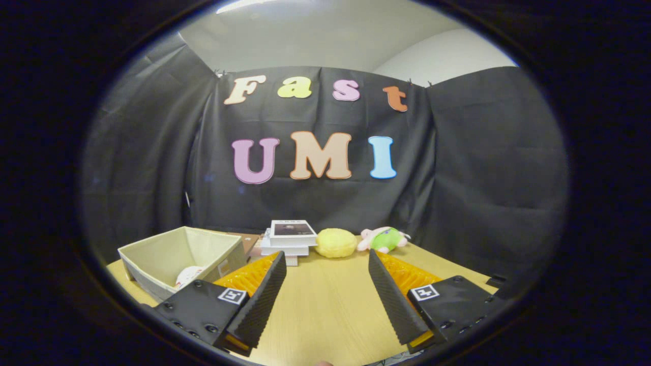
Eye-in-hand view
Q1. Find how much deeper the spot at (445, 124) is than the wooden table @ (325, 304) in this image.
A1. 51.8 centimeters

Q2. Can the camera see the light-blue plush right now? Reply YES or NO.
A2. NO

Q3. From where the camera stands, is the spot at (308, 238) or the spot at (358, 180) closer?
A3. the spot at (308, 238)

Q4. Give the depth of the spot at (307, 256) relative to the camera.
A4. 57.7 centimeters

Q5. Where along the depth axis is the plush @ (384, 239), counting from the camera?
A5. 57.2 centimeters

